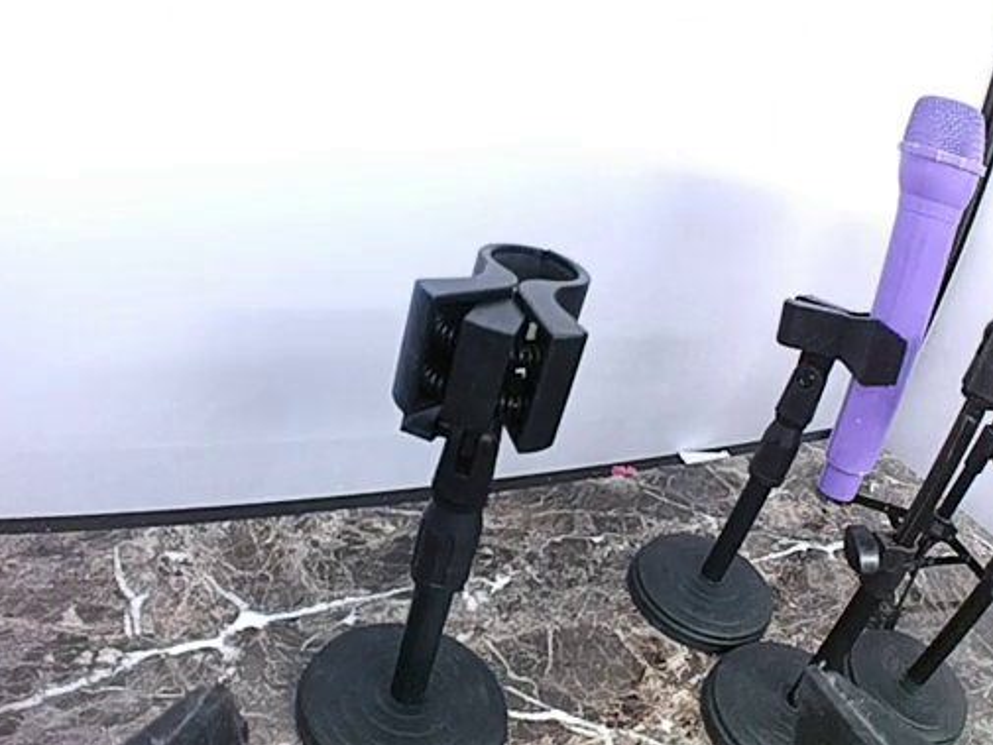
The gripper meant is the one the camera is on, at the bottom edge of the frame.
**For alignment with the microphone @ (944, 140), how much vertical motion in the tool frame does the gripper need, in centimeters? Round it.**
Around 8 cm up, I think.

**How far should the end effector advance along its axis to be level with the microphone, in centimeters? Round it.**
About 23 cm, forward only.

